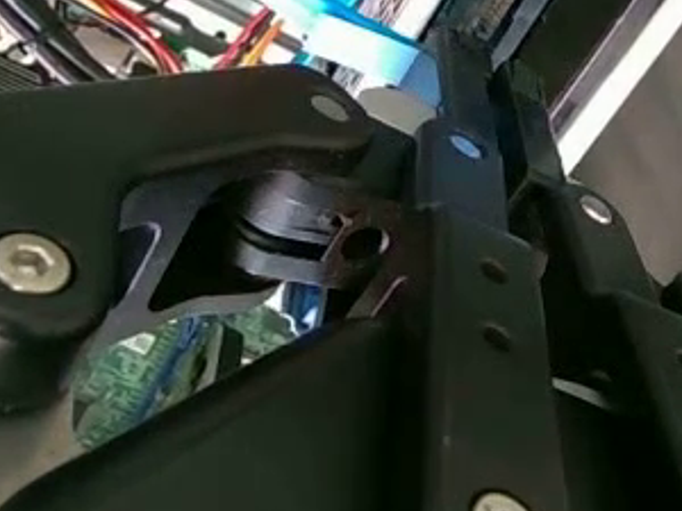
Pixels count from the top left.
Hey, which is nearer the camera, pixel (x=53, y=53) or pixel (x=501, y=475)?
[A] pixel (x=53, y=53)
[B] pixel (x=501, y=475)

B

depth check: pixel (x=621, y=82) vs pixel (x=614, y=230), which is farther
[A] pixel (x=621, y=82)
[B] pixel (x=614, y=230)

A

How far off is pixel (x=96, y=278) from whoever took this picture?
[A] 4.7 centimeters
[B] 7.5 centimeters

B

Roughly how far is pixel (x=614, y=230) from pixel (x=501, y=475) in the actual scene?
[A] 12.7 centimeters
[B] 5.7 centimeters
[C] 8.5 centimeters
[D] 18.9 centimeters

B

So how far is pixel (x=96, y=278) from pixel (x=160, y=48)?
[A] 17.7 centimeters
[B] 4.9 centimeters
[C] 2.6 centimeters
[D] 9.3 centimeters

A

